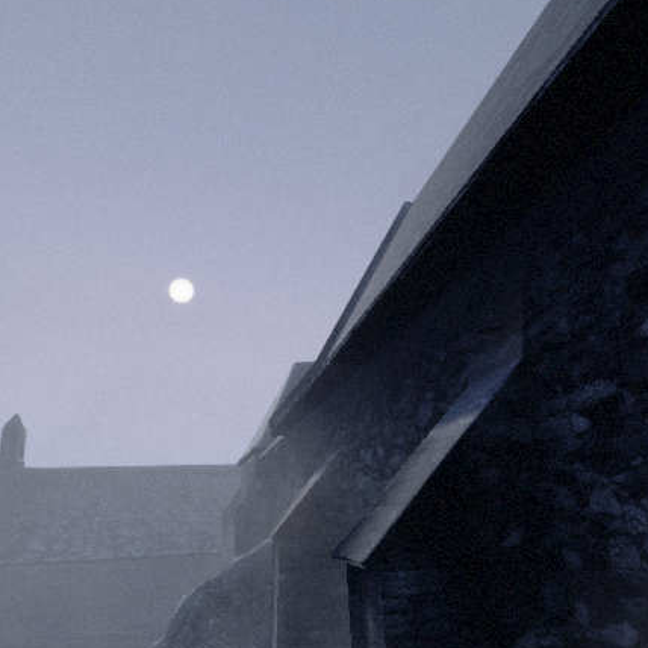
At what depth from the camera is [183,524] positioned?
104 feet

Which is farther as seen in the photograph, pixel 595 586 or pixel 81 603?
pixel 81 603

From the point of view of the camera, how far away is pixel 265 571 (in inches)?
362

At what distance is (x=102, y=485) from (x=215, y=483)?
326 inches

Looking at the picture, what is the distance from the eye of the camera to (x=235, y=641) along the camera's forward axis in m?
8.64

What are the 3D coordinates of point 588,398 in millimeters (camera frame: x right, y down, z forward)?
(1408, 414, 2639)

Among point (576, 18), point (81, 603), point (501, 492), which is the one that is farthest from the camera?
point (81, 603)

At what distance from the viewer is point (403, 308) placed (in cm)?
463

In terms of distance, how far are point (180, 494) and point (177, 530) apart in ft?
12.2

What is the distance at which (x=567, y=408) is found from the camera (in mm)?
2780

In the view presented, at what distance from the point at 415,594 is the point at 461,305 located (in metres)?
2.26

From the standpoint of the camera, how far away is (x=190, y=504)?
110 feet

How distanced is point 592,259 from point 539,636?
80.9 inches

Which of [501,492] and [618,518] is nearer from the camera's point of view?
[618,518]

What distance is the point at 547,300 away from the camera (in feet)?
9.87

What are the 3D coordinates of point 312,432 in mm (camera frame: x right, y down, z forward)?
(-225, 2040, 8846)

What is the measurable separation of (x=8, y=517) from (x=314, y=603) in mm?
33046

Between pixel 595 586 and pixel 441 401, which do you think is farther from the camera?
pixel 441 401

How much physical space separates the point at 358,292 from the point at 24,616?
28186 millimetres

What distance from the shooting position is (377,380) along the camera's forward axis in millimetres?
5709

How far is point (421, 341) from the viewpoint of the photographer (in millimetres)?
4634

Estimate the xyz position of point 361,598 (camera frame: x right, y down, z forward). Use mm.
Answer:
(215, 1624, 2733)

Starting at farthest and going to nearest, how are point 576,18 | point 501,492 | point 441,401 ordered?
point 576,18, point 441,401, point 501,492
